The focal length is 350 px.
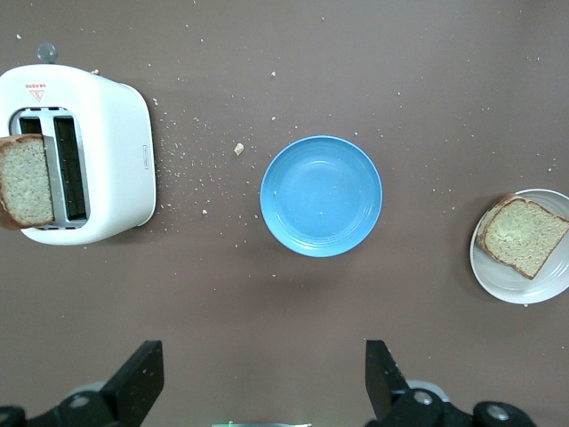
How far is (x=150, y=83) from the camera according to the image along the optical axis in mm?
555

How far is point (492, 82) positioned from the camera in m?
0.55

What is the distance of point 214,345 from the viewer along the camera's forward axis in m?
0.64

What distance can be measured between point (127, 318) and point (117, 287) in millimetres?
60

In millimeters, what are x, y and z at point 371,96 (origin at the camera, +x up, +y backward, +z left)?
(194, -553, -135)

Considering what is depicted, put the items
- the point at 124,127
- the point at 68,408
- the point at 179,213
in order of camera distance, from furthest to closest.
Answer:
the point at 179,213 → the point at 124,127 → the point at 68,408

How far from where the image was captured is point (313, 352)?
63.5 cm

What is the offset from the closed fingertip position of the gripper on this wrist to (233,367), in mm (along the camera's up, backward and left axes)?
(-220, -480, 91)

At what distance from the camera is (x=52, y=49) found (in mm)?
416

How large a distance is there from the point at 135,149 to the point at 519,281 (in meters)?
0.66

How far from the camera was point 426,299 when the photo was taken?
2.005 feet

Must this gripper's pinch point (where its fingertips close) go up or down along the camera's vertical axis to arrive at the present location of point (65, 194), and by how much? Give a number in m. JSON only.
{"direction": "up", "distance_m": 0.091}

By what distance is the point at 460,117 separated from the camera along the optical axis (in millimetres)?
555

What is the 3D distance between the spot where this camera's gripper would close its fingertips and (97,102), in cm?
39.3

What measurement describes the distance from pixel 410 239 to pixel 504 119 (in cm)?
24.5

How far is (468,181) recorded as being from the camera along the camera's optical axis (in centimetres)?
57.4

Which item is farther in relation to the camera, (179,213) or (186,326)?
(186,326)

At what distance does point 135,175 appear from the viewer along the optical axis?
500mm

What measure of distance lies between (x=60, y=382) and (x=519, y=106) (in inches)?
37.70

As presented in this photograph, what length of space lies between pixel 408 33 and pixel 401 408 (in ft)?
1.89

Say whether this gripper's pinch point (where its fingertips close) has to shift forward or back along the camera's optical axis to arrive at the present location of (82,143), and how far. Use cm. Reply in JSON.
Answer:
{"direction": "forward", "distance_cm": 25.1}

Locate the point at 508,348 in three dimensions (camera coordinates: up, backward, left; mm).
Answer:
(-239, -624, -405)

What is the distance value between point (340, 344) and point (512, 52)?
0.56m

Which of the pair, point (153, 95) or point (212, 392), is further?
point (212, 392)

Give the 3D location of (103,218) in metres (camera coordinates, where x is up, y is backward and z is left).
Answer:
(-0.001, -0.436, 0.234)

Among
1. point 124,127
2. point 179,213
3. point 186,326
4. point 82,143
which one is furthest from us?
point 186,326

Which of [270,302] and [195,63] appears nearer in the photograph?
[195,63]
